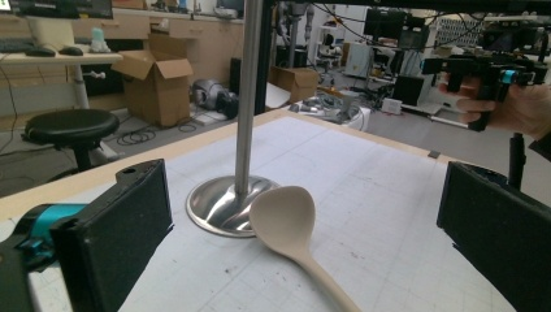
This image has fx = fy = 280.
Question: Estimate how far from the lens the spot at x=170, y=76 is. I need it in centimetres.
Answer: ~216.3 cm.

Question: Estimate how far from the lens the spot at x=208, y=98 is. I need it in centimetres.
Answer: ~270.1 cm.

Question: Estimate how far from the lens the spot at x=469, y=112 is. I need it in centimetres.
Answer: ~43.2 cm.

